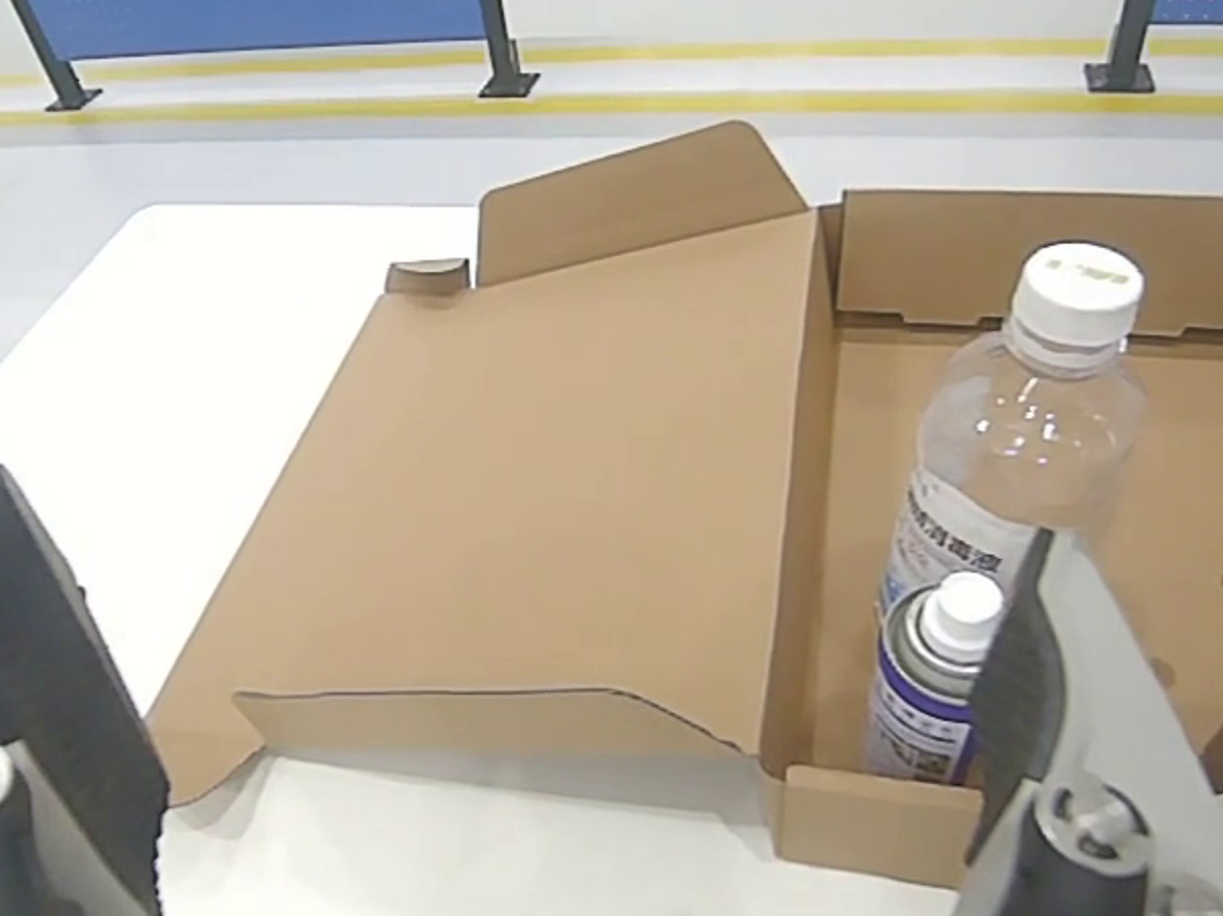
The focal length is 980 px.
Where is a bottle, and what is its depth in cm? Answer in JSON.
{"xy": [1031, 425], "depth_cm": 27.3}
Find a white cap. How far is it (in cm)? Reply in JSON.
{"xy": [1077, 291], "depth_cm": 25.1}
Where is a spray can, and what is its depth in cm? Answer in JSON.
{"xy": [931, 640], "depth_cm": 27.8}
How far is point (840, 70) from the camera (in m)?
2.29
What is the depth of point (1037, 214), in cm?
46.6
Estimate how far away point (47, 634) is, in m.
0.11
